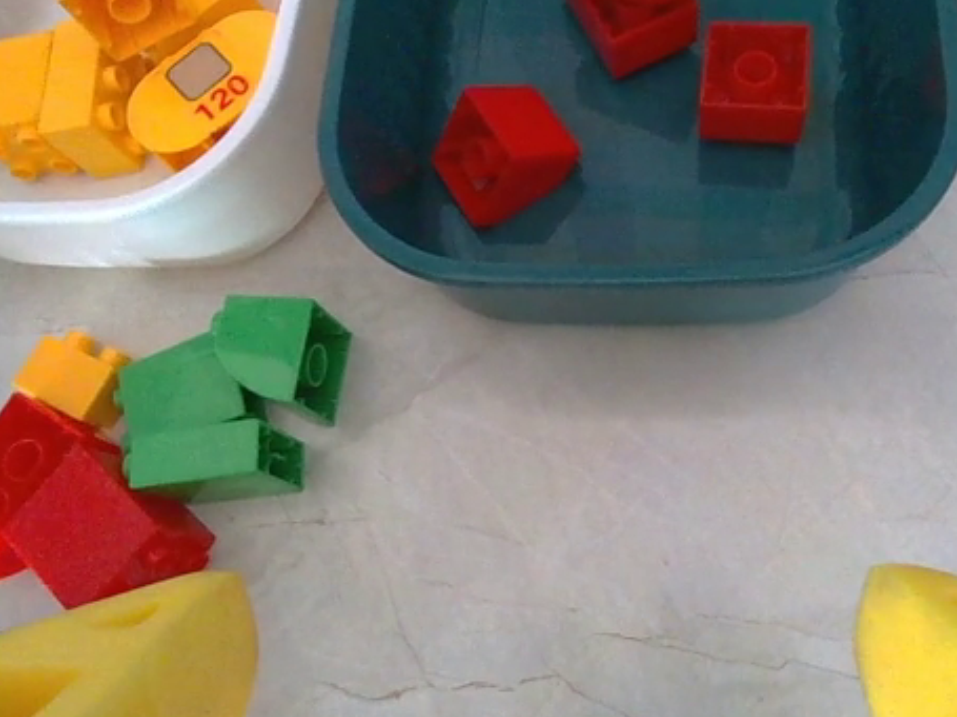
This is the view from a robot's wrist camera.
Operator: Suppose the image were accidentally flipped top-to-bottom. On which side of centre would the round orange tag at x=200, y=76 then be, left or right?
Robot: left
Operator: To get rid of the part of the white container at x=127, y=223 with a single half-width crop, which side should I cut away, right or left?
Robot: left
